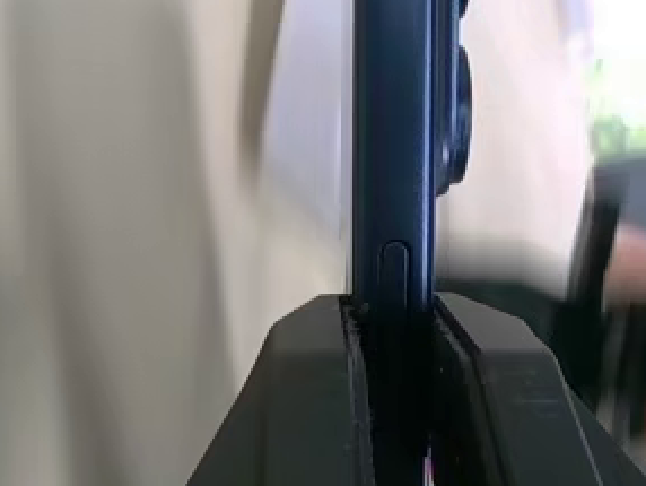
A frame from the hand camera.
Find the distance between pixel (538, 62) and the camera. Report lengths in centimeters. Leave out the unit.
54.8
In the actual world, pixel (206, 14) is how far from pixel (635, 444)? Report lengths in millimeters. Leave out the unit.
185
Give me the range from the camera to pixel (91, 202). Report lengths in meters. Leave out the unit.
0.166
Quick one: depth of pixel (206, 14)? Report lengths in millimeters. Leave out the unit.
212
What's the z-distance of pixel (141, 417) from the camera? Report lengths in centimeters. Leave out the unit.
17.0
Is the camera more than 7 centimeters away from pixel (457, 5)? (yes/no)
yes
